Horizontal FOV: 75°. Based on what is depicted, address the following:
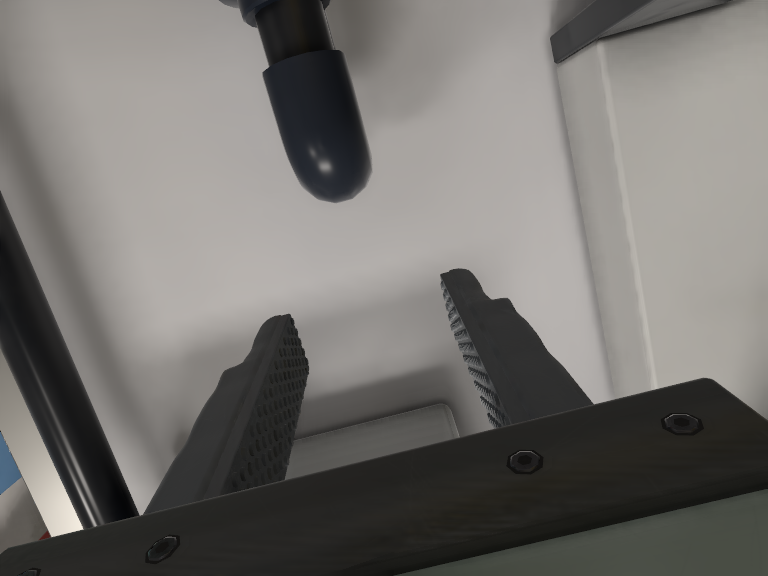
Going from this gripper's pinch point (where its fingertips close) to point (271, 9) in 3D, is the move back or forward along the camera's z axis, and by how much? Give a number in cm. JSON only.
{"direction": "forward", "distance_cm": 3.1}

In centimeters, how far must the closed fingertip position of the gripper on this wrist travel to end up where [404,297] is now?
21.0

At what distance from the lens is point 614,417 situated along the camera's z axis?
6.9cm

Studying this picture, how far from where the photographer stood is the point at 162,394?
40.9cm

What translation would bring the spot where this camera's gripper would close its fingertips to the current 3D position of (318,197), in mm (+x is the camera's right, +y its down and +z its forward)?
(-29, -59, 68)

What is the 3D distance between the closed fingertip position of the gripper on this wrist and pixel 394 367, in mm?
228

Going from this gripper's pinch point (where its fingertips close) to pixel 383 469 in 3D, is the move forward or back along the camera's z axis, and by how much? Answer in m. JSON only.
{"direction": "back", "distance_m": 0.114}

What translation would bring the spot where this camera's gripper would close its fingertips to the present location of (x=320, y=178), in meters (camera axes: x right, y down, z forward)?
(-0.026, -0.065, 0.051)

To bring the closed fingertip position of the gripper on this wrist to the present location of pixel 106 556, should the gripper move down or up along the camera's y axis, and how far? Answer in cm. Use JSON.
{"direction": "down", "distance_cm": 2.5}

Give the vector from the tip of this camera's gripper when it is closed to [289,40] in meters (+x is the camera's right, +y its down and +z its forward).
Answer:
(-0.037, -0.121, 0.033)

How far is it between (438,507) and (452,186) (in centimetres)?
33.4

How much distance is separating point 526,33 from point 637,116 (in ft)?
0.370

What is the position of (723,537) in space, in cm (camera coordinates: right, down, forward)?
(3.3, 2.4, 4.8)

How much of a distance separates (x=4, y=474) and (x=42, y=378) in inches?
124.52

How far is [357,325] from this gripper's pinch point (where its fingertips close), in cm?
21.4

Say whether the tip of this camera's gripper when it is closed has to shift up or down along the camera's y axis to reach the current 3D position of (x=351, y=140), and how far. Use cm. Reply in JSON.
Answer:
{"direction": "up", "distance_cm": 8.1}

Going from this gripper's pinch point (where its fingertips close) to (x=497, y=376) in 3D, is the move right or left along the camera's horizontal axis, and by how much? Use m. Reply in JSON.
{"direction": "right", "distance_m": 0.029}

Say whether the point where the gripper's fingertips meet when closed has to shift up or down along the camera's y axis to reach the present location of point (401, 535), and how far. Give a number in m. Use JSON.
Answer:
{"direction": "down", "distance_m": 0.017}

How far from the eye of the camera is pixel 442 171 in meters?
0.373

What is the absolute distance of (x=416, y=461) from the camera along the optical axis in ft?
0.233
